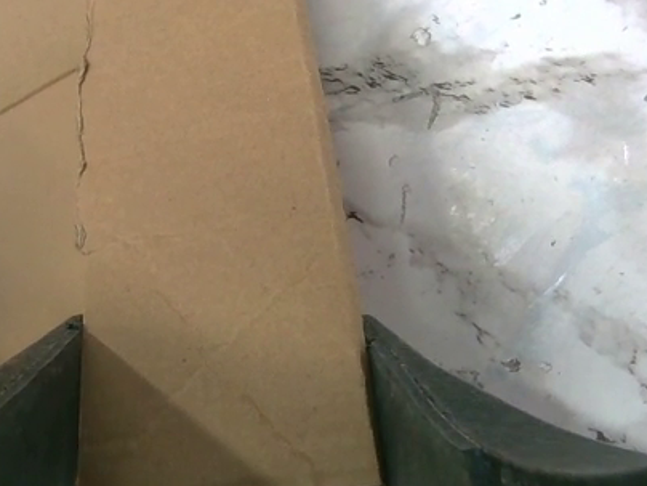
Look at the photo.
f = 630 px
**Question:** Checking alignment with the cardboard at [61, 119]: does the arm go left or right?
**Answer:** left

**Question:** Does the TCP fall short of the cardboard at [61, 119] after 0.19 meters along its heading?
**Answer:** no

